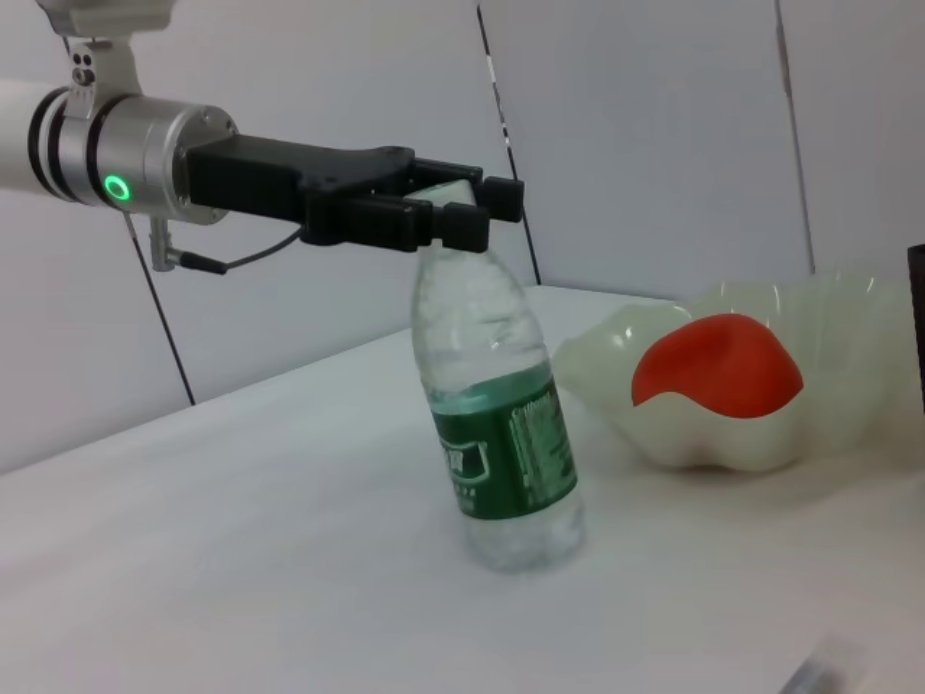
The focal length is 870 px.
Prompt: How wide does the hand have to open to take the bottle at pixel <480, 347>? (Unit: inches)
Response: 2.2

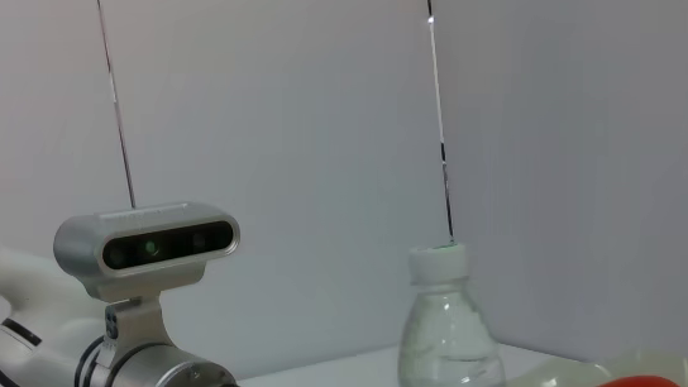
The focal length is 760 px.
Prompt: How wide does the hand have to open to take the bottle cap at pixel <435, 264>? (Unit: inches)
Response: 0.7

